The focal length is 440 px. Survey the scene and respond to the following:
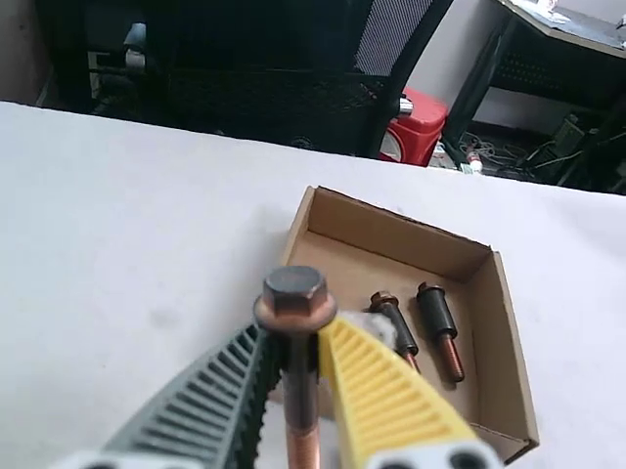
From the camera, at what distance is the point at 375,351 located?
108 millimetres

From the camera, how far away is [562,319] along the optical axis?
1.137ft

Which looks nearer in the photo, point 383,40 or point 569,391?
point 569,391

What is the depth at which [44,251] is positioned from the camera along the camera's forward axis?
0.286 m

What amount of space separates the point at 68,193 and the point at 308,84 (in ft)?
1.641

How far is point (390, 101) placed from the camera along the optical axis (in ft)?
2.634

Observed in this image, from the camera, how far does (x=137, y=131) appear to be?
409 millimetres

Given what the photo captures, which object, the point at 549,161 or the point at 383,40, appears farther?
the point at 549,161

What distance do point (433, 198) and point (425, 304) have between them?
149 millimetres

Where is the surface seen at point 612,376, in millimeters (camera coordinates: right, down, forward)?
(213, 100, 314)

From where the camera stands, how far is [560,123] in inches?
76.92

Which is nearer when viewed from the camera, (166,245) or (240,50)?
(166,245)

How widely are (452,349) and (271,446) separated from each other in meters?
0.140

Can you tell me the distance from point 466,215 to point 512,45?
5.336 feet

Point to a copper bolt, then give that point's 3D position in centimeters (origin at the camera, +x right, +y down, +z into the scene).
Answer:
(295,362), at (-0.5, 3.5, 12.2)

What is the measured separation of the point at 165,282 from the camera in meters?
0.289

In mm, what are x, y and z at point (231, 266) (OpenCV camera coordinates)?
(-58, 21, 313)

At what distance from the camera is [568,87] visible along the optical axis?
1.851m
